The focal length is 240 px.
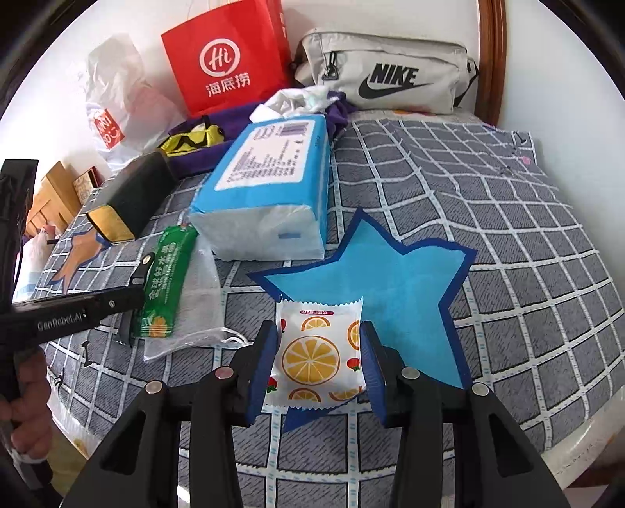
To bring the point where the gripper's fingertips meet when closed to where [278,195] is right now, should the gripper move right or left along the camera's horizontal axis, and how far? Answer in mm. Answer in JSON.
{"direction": "left", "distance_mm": 25}

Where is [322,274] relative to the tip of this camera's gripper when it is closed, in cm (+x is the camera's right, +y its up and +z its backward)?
(0.2, 3.1, -3.6)

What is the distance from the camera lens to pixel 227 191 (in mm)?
150

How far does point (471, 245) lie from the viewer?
0.160m

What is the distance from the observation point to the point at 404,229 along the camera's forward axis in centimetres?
18.1

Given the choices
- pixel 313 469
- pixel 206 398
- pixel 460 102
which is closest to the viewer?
pixel 206 398

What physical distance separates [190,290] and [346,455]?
0.519 ft

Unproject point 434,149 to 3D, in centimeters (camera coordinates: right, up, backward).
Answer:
(15.6, 15.5, -26.6)

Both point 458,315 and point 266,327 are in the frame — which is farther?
point 458,315

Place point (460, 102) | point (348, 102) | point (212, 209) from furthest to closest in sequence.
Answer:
point (460, 102), point (348, 102), point (212, 209)

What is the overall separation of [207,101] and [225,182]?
0.396 m

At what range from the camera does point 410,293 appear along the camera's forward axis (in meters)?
0.144

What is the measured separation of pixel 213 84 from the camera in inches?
13.62

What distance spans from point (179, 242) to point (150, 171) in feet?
0.464

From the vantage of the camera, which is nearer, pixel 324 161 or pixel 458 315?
pixel 458 315

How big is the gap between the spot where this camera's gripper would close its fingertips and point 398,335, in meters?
0.046

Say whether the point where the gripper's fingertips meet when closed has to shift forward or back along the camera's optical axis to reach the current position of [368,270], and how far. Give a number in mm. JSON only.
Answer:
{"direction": "forward", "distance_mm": 32}

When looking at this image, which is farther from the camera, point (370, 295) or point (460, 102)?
point (460, 102)

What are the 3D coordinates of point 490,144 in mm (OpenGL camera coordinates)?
(279, 196, -276)

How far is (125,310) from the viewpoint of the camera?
14.0 cm

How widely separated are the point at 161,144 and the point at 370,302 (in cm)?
45.2

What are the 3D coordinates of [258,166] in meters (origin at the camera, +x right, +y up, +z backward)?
(-0.044, 0.073, -0.162)

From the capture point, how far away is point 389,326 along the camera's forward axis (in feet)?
0.439

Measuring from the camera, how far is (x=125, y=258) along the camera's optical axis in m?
0.210

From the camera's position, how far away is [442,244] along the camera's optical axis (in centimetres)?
15.8

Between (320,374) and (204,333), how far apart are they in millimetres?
85

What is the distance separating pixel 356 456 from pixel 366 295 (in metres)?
0.097
